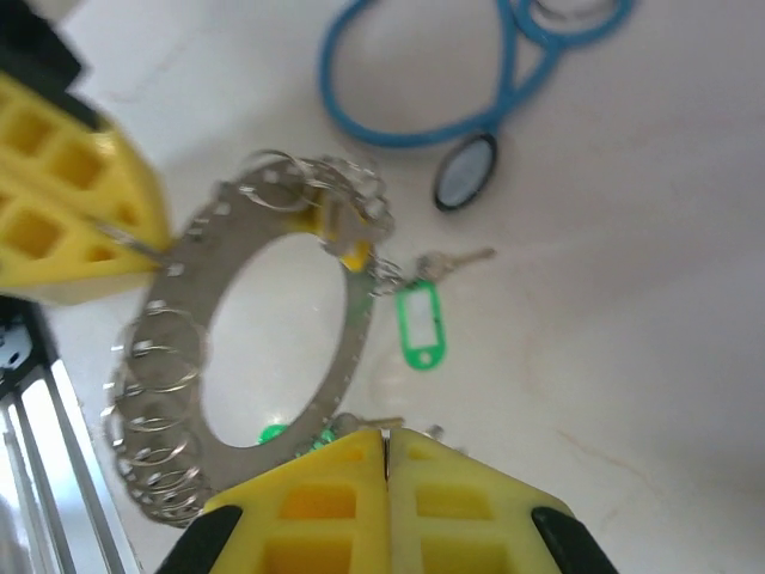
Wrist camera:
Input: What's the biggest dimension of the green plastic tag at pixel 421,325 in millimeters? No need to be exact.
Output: about 46mm
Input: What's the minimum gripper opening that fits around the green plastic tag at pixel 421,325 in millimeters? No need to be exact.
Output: about 22mm
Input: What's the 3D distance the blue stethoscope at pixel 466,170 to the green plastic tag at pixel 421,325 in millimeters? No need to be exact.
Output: about 86mm
